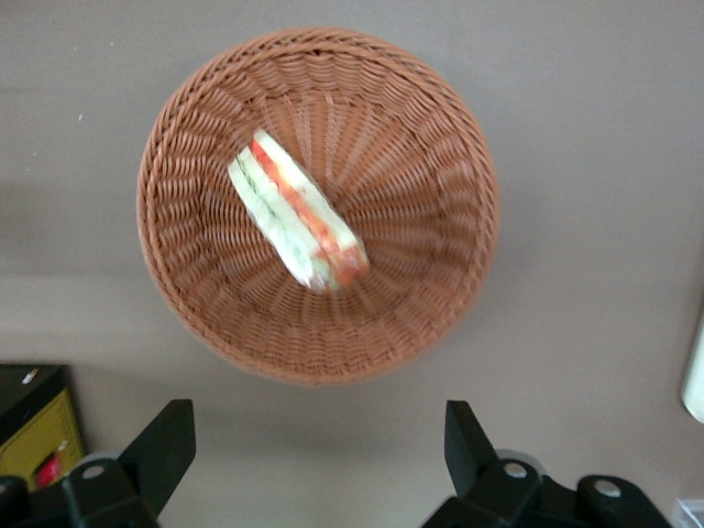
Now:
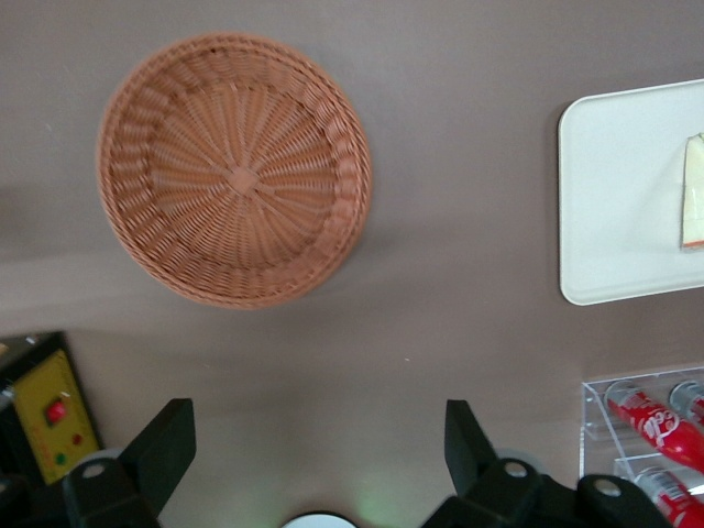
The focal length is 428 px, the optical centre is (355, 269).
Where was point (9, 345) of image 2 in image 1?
[4, 381]
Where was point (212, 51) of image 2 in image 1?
[316, 51]
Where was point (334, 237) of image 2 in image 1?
[428, 309]
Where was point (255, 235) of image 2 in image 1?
[324, 289]
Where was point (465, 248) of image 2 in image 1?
[578, 334]
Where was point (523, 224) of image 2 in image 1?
[655, 317]
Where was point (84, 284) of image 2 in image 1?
[100, 314]
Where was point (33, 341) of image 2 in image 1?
[31, 380]
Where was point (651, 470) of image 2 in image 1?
out of view
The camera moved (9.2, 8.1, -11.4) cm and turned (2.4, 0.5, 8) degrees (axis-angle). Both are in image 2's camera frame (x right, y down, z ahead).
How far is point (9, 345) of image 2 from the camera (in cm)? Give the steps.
In image 1: (4, 381)
Lens distortion: small
With the camera's turn undone = (4, 381) rotated by (-2.4, -0.5, -8) degrees = (13, 451)
Shift in y = 451 - 345 = 106 px
Pixels from centre = 451 - 269 = 182 px
Depth = (focal length * move down - pixels from centre * move ahead) / shift = (428 * 8.1 - 182 * (-11.4)) / 106 = (3466.8 - (-2074.8)) / 106 = 5541.6 / 106 = 52.3 cm
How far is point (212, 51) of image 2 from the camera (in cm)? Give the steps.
In image 1: (316, 51)
Lens distortion: small
With the camera's turn undone = (316, 51) rotated by (-2.4, -0.5, -8) degrees = (285, 80)
Shift in x = 285 - 212 = 73 px
Pixels from centre = 285 - 355 = -70 px
Depth = (focal length * move right - pixels from centre * move ahead) / shift = (428 * 9.2 - (-70) * (-11.4)) / 73 = (3937.6 - 798) / 73 = 3139.6 / 73 = 43.0 cm
